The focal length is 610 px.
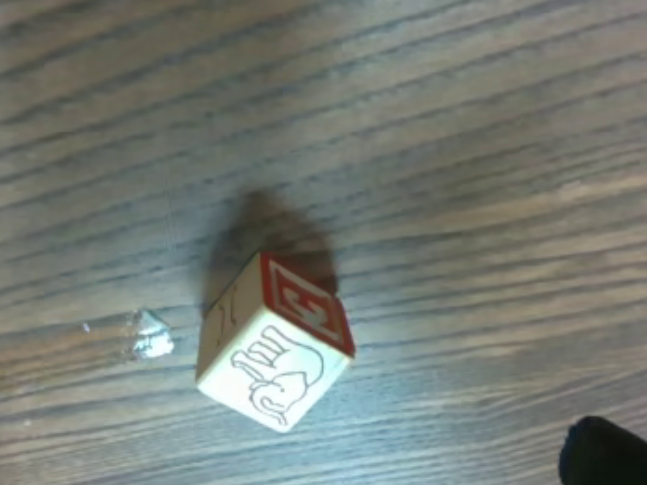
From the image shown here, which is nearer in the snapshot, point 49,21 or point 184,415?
point 49,21

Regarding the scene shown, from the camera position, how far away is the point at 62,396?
18.5 cm

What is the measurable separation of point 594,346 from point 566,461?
113mm

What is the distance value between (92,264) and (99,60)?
2.25 inches

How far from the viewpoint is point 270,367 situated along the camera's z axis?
152 mm

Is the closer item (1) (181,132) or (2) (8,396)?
(1) (181,132)

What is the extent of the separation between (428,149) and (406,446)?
0.355ft

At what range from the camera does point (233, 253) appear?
170 millimetres

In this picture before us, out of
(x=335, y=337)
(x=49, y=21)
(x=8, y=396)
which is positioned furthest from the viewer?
(x=8, y=396)

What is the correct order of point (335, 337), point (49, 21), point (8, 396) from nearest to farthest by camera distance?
point (49, 21) → point (335, 337) → point (8, 396)

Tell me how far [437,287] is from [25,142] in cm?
12.2

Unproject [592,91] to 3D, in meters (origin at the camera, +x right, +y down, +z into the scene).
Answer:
(0.069, -0.039, 0.161)

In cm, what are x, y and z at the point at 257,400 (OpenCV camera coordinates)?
(-1.7, 4.1, 15.6)

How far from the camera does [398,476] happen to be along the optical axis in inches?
8.66

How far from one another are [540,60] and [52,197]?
131 mm

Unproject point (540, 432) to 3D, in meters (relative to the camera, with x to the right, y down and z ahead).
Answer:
(0.075, 0.066, 0.218)

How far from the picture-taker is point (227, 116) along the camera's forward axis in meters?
0.15

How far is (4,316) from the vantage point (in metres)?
0.17

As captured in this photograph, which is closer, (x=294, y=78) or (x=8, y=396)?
(x=294, y=78)

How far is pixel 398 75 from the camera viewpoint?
15.2cm

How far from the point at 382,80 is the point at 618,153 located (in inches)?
2.76

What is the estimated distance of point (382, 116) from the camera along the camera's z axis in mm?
156

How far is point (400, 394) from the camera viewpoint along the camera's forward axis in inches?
7.96
